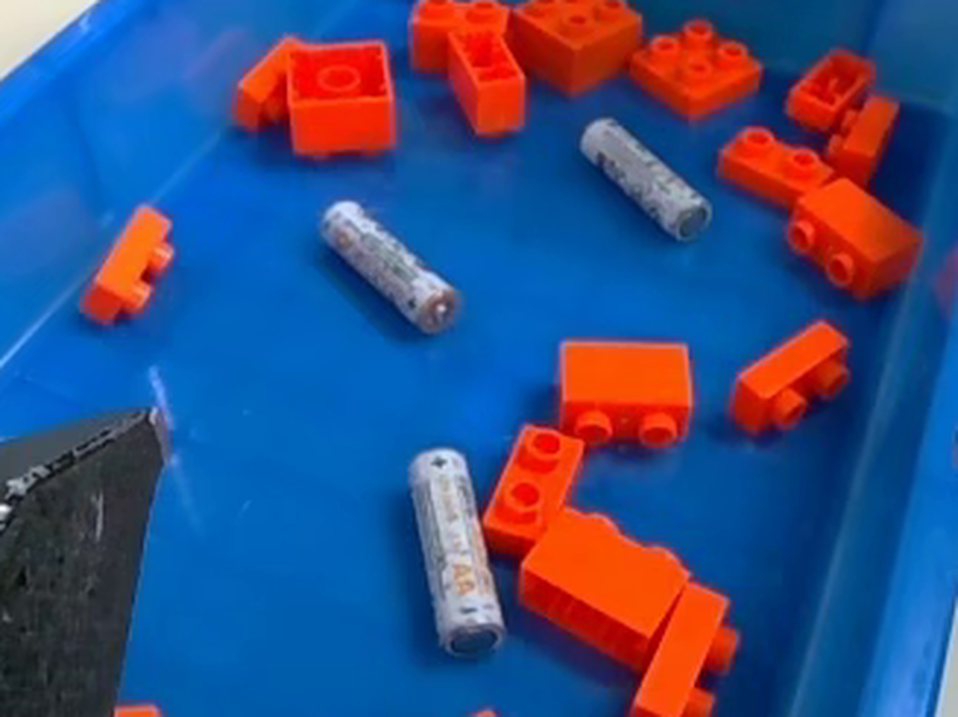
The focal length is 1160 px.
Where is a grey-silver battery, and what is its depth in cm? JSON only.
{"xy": [470, 624], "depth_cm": 22.9}
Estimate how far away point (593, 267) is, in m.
0.314
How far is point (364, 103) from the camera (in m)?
0.332
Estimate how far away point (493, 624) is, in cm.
22.9
